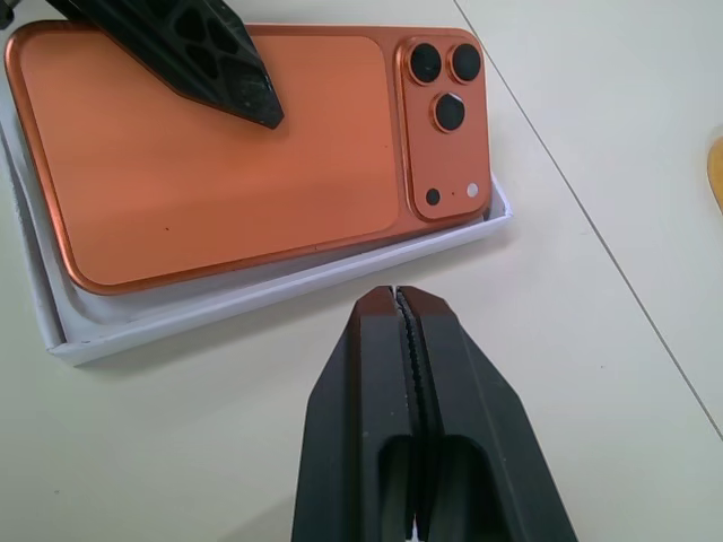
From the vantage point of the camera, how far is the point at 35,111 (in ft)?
0.386

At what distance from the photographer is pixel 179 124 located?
13.3 centimetres

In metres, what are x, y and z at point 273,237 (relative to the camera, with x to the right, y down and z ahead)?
(-0.028, -0.011, 0.150)

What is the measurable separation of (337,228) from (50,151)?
89mm

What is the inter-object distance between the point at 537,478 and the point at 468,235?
0.472 feet

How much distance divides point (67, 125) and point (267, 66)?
61 millimetres

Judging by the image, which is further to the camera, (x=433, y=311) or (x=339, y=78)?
(x=339, y=78)

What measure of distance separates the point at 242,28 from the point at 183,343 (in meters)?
0.102

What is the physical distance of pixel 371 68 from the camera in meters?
0.162

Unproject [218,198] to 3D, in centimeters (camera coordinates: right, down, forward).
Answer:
(-4.3, -2.3, 14.0)

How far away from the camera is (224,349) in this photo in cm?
15.5

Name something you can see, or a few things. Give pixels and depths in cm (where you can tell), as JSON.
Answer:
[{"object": "phone", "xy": [225, 158]}, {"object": "box", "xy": [282, 296], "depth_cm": 16.3}]

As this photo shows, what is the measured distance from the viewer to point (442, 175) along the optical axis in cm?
18.2

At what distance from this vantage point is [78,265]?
0.411 ft

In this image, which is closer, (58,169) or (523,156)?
(58,169)

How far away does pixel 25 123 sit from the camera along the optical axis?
0.117 m

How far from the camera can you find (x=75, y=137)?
122mm
